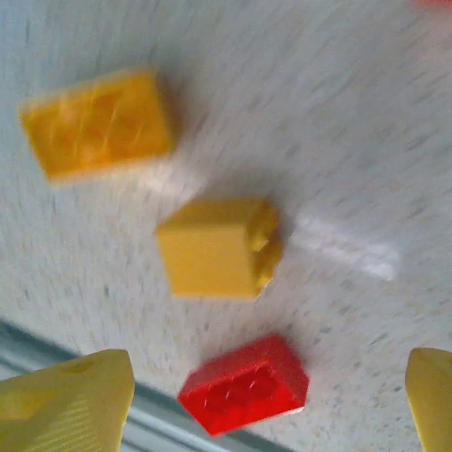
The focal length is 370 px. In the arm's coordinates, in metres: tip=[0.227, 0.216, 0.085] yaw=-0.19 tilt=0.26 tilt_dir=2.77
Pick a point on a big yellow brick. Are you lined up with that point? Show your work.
Big yellow brick: at (220, 247)
Where the gripper would land: (312, 238)
Gap right in the image ≈ -0.031 m
Gap up in the image ≈ 0.007 m, after correcting for the viewing angle (in raw pixels, the point is below the landing spot)
Image right, in the arm's axes = (cos(yaw), sin(yaw)) = (cos(-0.19), sin(-0.19)) = (0.982, -0.189)
Image up, in the arm's axes = (-sin(yaw), cos(yaw)) = (0.189, 0.982)
Move = gap right * image right + gap up * image up = -0.031 * (0.982, -0.189) + 0.007 * (0.189, 0.982) = (-0.029, 0.013) m
Target = tip + move = (0.227, 0.216) + (-0.029, 0.013) = (0.198, 0.229) m
Distance to move = sqrt((-0.029)^2 + 0.013^2) = 0.032 m
Lined up (within 0.02 m)? 0.032 >= 0.02, so no
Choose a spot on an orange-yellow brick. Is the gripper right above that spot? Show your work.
Orange-yellow brick: at (109, 121)
Where the gripper would land: (312, 238)
Gap right in the image ≈ -0.077 m
Gap up in the image ≈ 0.051 m
Image right, in the arm's axes = (cos(yaw), sin(yaw)) = (cos(-0.19), sin(-0.19)) = (0.982, -0.189)
Image up, in the arm's axes = (-sin(yaw), cos(yaw)) = (0.189, 0.982)
Move = gap right * image right + gap up * image up = -0.077 * (0.982, -0.189) + 0.051 * (0.189, 0.982) = (-0.066, 0.065) m
Target = tip + move = (0.227, 0.216) + (-0.066, 0.065) = (0.161, 0.281) m
Distance to move = sqrt((-0.066)^2 + 0.065^2) = 0.093 m
Lined up (within 0.02 m)? 0.093 >= 0.02, so no
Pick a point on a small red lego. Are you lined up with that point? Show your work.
Small red lego: at (256, 383)
Where the gripper would land: (312, 238)
Gap right in the image ≈ -0.021 m
Gap up in the image ≈ -0.070 m
Image right, in the arm's axes = (cos(yaw), sin(yaw)) = (cos(-0.19), sin(-0.19)) = (0.982, -0.189)
Image up, in the arm's axes = (-sin(yaw), cos(yaw)) = (0.189, 0.982)
Move = gap right * image right + gap up * image up = -0.021 * (0.982, -0.189) + (-0.070) * (0.189, 0.982) = (-0.034, -0.065) m
Target = tip + move = (0.227, 0.216) + (-0.034, -0.065) = (0.193, 0.151) m
Distance to move = sqrt((-0.034)^2 + (-0.065)^2) = 0.073 m
Lined up (within 0.02 m)? 0.073 >= 0.02, so no
